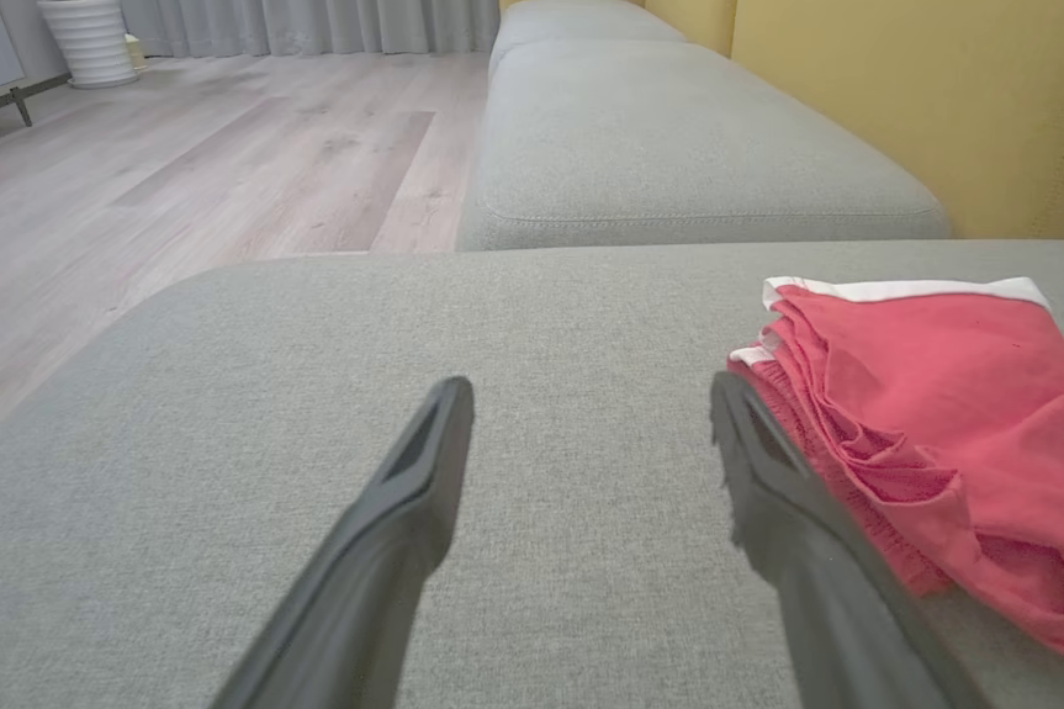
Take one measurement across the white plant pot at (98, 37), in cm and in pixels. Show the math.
True size ≈ 28.0 cm
Endpoints: (60, 47), (124, 31)
Size in pixels = √((124 - 60)² + (47 - 31)²) = 66 px
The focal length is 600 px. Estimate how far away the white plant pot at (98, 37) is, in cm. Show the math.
Distance = focal length · true size / size in pixels = 600 · 28.0 / 66 = 254.5 cm
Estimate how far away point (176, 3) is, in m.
3.215
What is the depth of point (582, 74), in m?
1.070
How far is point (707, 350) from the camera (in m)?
0.341
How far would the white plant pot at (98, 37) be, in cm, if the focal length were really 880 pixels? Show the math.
Distance = focal length · true size / size in pixels = 880 · 28.0 / 66 = 373.3 cm
